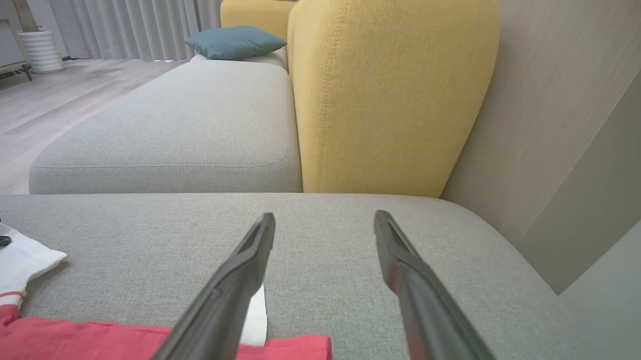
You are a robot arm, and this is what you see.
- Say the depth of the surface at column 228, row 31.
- 145.6 cm
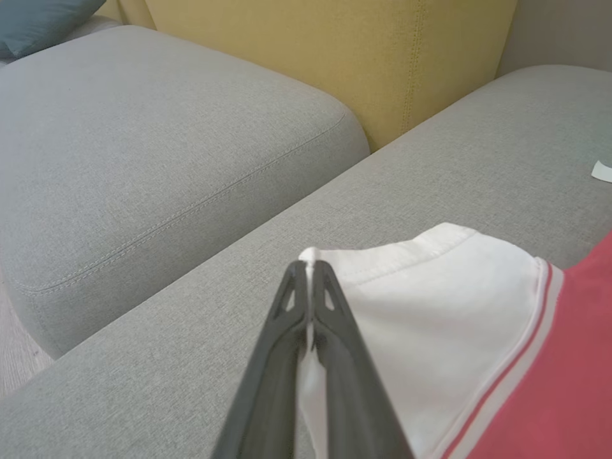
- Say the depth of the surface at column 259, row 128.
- 46.3 cm
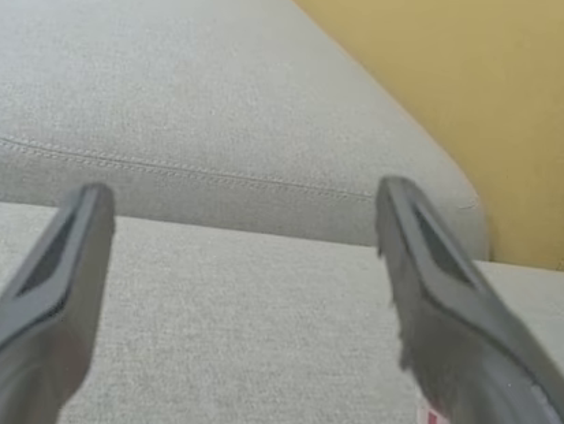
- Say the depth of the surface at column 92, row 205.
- 9.5 cm
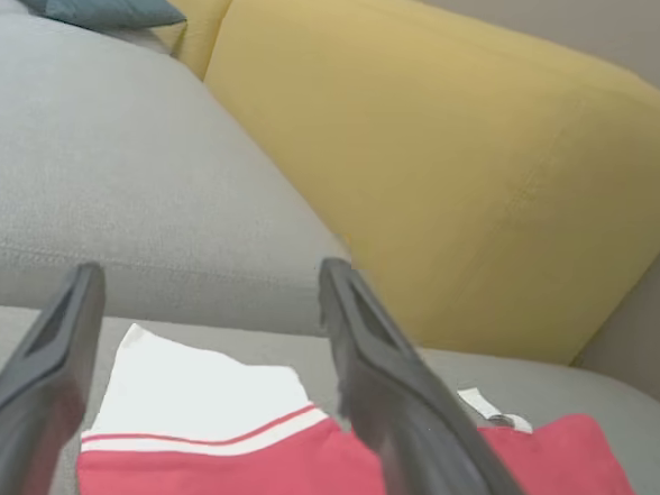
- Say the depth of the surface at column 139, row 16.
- 150.2 cm
